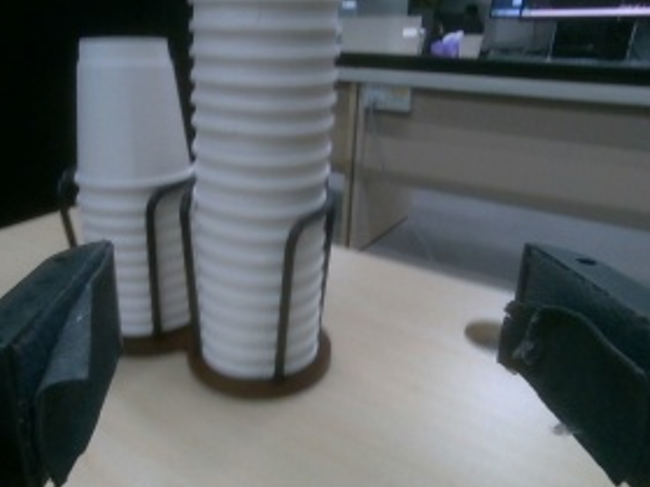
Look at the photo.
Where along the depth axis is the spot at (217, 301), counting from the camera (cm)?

Roughly 32.0 cm.

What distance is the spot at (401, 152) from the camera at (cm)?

Roughly 175.8 cm.

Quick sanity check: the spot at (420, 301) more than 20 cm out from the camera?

Yes.

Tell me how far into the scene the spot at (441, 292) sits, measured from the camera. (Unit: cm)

Roughly 48.2 cm.

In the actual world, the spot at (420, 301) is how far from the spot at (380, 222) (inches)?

Roughly 61.3 in.

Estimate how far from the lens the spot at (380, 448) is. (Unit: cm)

Roughly 30.3 cm.

